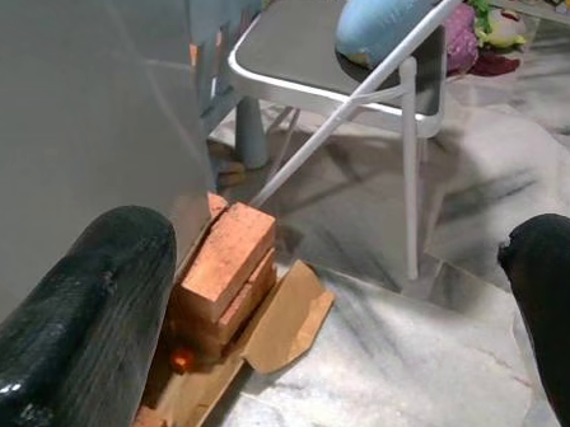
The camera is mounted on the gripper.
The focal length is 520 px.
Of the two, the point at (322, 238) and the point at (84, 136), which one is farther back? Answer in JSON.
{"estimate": "point at (322, 238)"}
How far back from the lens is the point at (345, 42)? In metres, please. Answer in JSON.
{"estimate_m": 0.827}
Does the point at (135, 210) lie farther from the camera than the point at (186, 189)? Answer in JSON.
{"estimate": false}
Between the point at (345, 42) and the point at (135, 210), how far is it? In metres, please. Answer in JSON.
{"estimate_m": 0.791}
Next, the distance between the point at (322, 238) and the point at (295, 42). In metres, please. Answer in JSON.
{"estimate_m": 0.411}
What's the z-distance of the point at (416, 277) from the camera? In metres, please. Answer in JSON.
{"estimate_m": 1.035}
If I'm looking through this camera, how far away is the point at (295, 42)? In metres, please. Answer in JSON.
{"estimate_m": 0.903}
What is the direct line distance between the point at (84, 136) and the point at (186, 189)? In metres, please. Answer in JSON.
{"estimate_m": 0.259}
